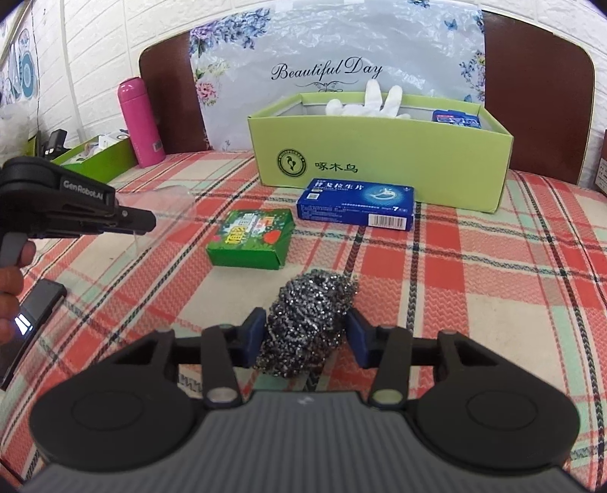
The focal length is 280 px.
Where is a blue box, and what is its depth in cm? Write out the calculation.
Pixel: (334, 201)
Edges: (300, 196), (413, 209)
Apparent size = sqrt((413 - 300)^2 + (209 - 196)^2) = 114 px
Real size: about 10.7 cm
Distance from the camera = focal length * real size / apparent size = 280 * 10.7 / 114 = 26.3 cm
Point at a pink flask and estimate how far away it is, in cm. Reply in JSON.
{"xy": [133, 98], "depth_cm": 42.4}
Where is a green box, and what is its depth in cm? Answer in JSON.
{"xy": [456, 167], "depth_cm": 23.7}
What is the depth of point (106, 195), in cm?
13.8
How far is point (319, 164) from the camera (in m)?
0.293
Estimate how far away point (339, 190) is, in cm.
27.4
